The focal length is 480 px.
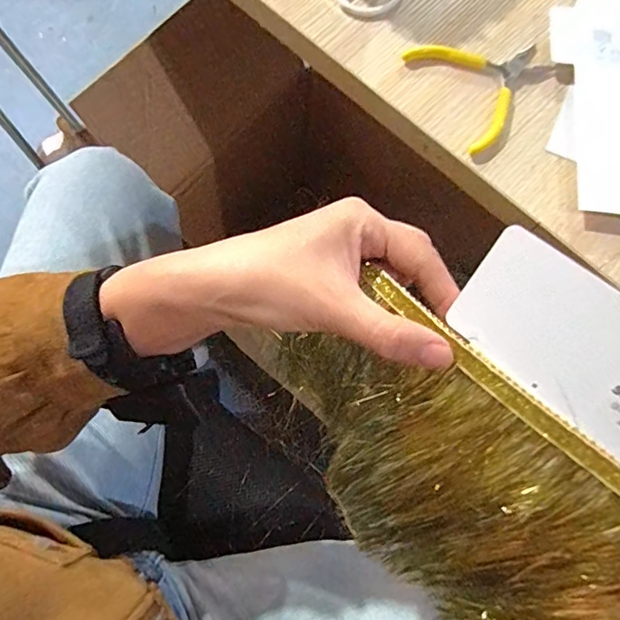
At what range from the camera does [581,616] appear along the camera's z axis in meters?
0.227

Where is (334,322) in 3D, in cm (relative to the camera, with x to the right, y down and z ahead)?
(1.2, 0.6, 22.9)

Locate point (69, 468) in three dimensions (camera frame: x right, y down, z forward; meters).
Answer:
(-0.216, 0.143, 0.437)

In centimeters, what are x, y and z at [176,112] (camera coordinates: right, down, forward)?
(-17.4, -25.7, 63.2)

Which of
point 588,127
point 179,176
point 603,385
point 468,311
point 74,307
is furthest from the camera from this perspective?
point 179,176

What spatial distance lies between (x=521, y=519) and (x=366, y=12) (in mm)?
382

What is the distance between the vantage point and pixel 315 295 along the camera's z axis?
0.742 feet

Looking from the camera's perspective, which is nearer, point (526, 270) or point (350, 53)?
point (526, 270)

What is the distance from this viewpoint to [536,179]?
1.187 feet

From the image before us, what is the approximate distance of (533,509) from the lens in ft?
0.719

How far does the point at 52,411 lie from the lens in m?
0.289

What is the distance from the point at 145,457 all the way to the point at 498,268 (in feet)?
1.355

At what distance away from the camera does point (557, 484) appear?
0.211m

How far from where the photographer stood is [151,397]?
509mm

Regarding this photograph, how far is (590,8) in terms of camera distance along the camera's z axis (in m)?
0.401

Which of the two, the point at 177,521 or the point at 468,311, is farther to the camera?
the point at 177,521

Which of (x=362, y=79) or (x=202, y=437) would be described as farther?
(x=202, y=437)

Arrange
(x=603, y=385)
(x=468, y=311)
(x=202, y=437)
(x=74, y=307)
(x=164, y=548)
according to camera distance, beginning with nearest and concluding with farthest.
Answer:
(x=603, y=385), (x=468, y=311), (x=74, y=307), (x=164, y=548), (x=202, y=437)

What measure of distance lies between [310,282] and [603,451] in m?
0.142

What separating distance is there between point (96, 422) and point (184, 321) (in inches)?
10.40

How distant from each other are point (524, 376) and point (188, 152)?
0.570 m

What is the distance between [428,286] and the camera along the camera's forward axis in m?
0.246
